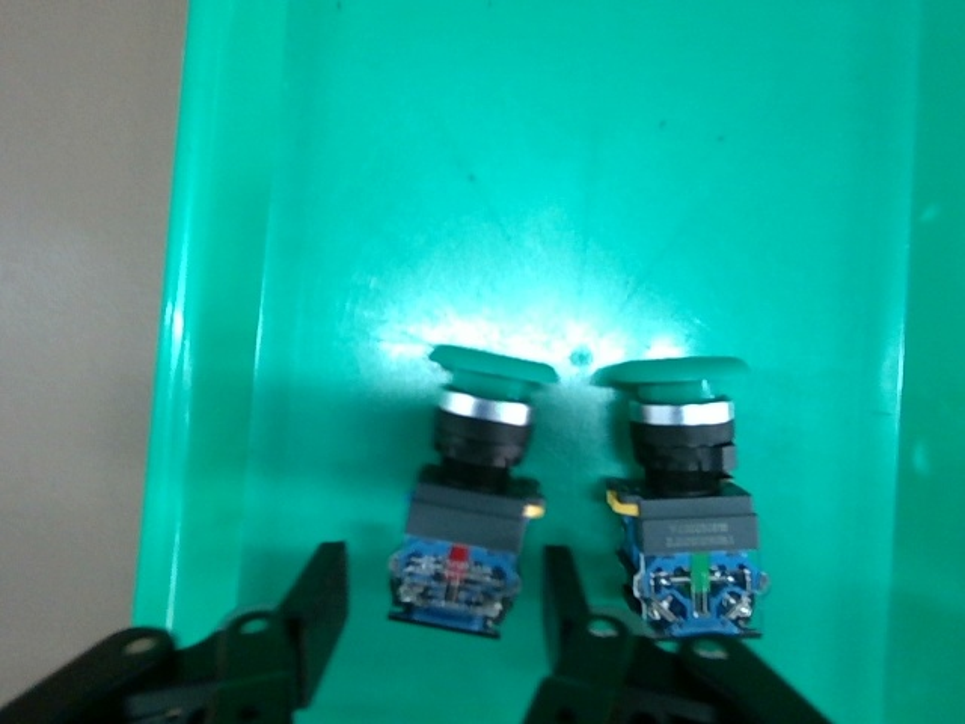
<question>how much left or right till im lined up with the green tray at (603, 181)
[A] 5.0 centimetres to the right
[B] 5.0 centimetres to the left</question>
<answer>A</answer>
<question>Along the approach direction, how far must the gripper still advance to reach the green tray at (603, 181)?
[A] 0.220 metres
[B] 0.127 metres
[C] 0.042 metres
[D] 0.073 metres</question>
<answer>C</answer>
